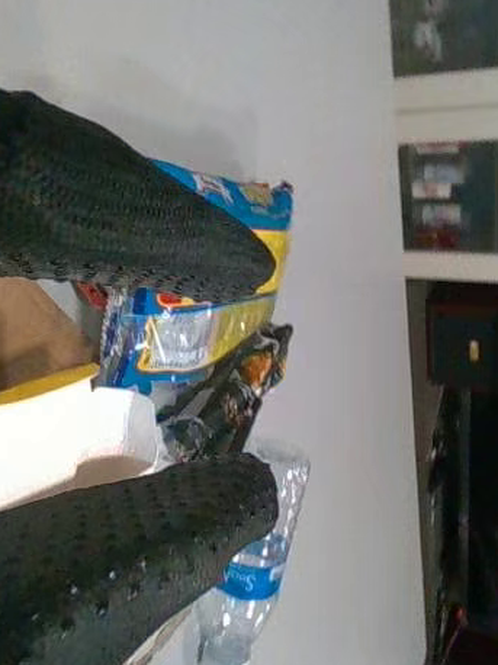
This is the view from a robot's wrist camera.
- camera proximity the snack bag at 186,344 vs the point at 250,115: snack bag at 186,344
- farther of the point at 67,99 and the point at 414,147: point at 414,147
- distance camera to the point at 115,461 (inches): 8.7
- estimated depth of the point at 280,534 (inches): 13.7
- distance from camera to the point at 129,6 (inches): 10.3
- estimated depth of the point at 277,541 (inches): 13.7
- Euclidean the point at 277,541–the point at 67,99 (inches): 10.2
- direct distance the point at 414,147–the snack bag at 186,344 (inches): 38.0
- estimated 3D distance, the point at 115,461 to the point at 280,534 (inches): 6.4
